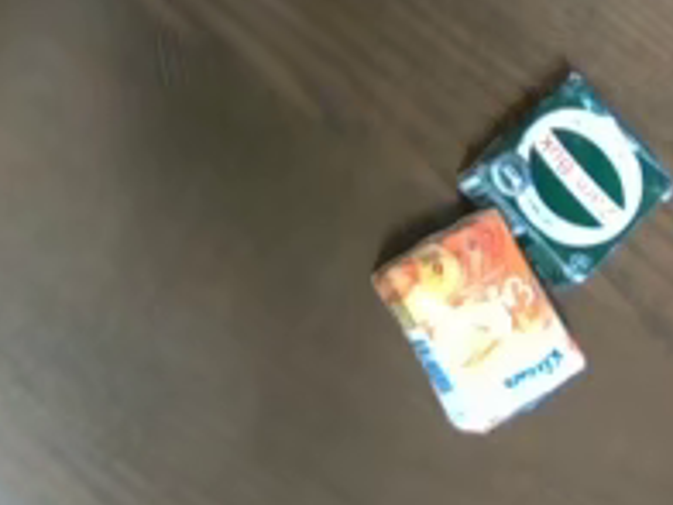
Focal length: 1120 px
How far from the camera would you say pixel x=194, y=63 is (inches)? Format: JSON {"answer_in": 18.1}
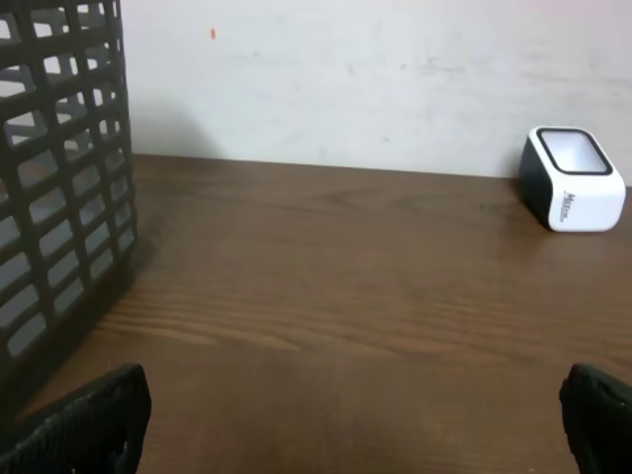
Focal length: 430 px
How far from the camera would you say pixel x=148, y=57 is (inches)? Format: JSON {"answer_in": 22.6}
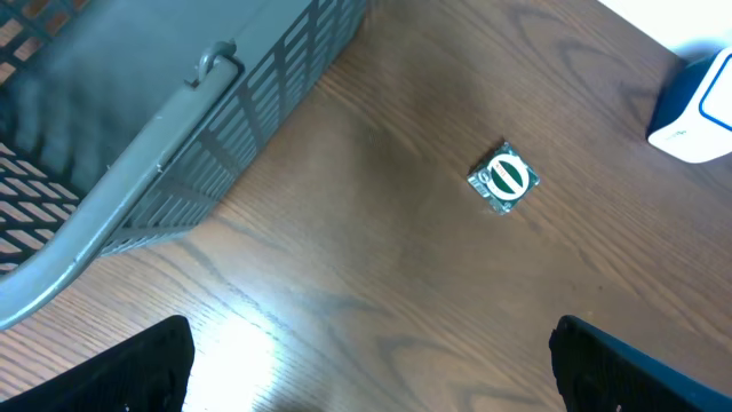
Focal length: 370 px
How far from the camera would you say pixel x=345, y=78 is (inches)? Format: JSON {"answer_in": 18.4}
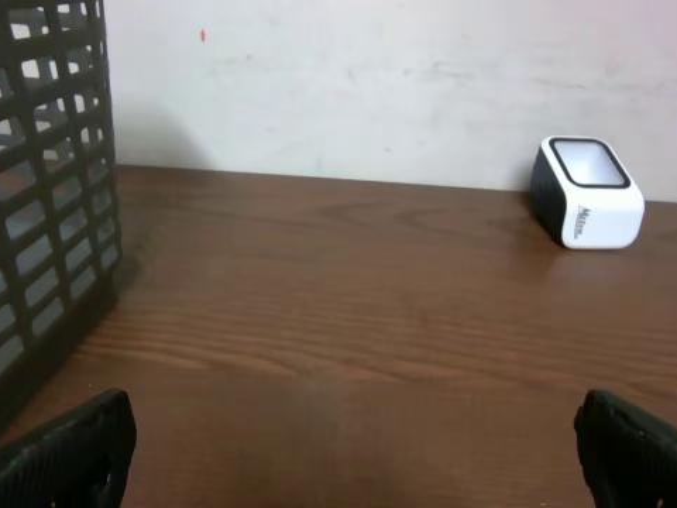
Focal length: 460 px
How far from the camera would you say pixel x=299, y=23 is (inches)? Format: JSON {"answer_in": 20.5}
